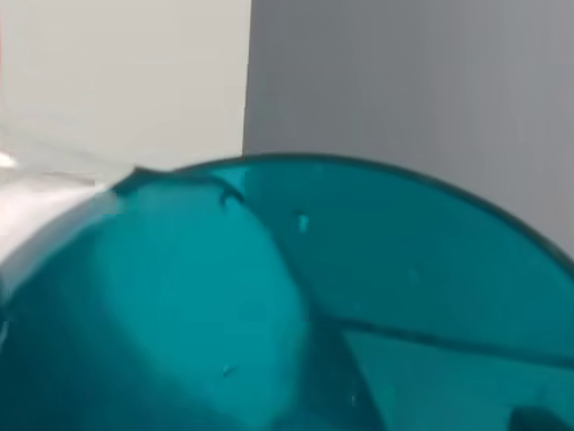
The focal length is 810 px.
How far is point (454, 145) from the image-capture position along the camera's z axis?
1.233 feet

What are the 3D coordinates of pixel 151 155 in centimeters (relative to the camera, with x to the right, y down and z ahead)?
(-4.7, -2.1, 28.0)

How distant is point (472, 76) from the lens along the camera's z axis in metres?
0.369

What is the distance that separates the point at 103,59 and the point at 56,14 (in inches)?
0.85

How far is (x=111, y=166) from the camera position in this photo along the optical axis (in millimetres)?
259

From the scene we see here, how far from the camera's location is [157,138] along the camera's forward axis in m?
0.282

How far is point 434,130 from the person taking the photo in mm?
380

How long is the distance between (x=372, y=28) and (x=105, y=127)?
0.173 m

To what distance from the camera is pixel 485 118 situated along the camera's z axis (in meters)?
0.368

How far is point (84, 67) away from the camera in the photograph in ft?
0.830

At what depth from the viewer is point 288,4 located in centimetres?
41.6

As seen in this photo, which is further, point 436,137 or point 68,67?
point 436,137

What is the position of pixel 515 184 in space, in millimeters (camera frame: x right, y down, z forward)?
(101, -14, 364)

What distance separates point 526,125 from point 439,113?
0.129 ft

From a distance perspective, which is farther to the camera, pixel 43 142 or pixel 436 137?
pixel 436 137

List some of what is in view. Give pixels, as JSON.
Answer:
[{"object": "teal cup", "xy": [280, 362]}]

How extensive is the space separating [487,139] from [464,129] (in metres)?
0.011
